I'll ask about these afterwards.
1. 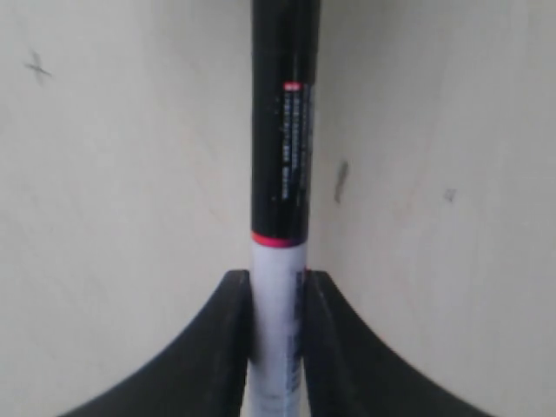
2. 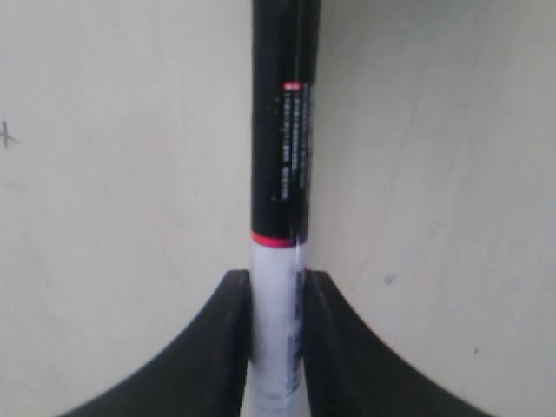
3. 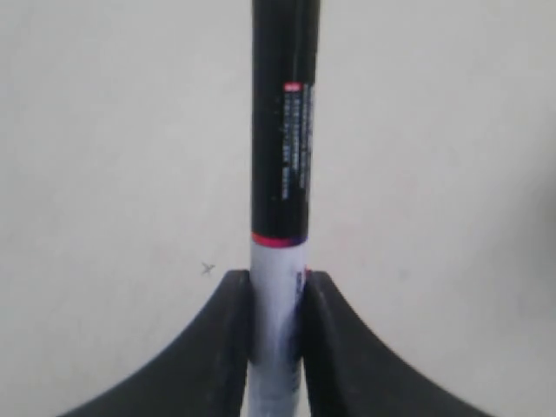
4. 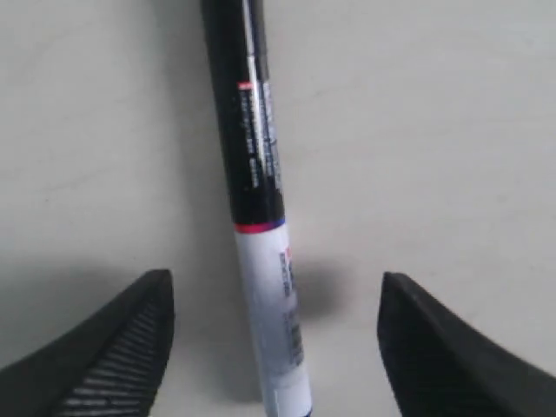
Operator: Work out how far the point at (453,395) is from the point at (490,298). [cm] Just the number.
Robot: 7.0
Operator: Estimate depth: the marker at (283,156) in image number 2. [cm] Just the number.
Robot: 8.6
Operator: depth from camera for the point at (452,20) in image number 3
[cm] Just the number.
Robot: 19.7
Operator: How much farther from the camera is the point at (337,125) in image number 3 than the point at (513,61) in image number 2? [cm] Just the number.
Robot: 10.1
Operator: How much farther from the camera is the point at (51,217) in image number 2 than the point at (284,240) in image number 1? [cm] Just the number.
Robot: 6.2
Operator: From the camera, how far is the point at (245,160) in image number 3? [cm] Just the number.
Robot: 22.7
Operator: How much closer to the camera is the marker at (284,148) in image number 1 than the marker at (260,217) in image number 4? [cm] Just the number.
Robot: 2.5
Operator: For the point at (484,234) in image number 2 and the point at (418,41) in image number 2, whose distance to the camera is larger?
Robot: point at (484,234) in image number 2
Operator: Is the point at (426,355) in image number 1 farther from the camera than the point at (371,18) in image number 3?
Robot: Nope.
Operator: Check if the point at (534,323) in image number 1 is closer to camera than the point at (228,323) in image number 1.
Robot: Nope.
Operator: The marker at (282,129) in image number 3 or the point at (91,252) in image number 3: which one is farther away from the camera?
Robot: point at (91,252) in image number 3
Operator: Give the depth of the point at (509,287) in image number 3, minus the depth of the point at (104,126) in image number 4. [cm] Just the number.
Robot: 7.7
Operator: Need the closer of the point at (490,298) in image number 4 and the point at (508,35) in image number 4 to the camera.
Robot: point at (508,35) in image number 4
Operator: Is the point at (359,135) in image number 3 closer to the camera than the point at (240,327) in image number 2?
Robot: Nope.
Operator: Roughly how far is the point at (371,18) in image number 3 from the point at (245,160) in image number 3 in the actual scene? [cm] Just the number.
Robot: 9.3
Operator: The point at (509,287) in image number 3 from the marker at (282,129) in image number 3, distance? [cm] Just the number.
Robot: 16.5
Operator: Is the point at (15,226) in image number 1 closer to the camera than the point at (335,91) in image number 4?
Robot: Nope.
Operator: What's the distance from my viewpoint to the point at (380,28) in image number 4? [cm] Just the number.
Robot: 11.3
